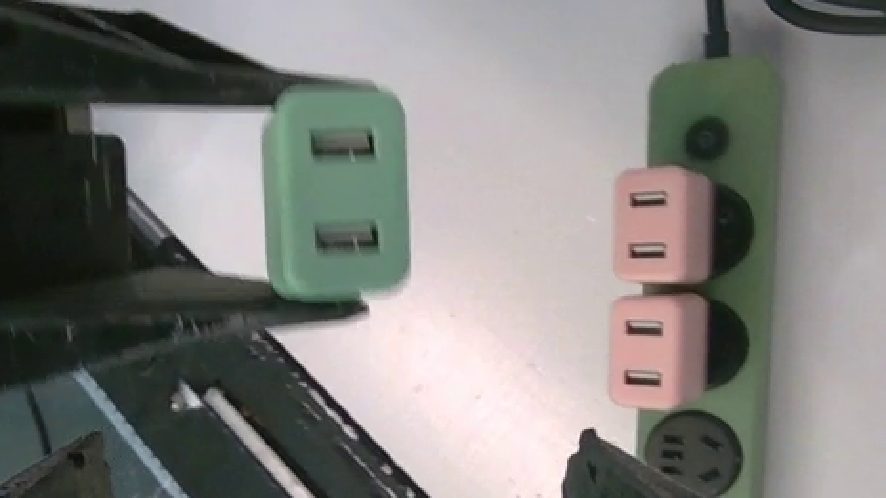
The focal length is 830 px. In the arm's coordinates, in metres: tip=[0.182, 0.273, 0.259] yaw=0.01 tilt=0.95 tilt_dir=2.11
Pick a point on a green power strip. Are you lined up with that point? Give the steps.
Green power strip: at (715, 96)
Where the gripper would land if lowered vertically: (623, 355)
Error right in the picture ≈ 0.018 m
Error up in the picture ≈ 0.096 m
Picture right, in the arm's axes = (cos(yaw), sin(yaw)) = (cos(0.01), sin(0.01)) = (1.000, 0.010)
Picture up, in the arm's axes = (-sin(yaw), cos(yaw)) = (-0.010, 1.000)
Move = error right * picture right + error up * picture up = 0.018 * (1.000, 0.010) + 0.096 * (-0.010, 1.000) = (0.017, 0.096) m
New position = tip + move = (0.182, 0.273) + (0.017, 0.096) = (0.199, 0.369) m
Length of the move = sqrt(0.017^2 + 0.096^2) = 0.097 m
Lined up (within 0.02 m)? 0.097 >= 0.02, so no
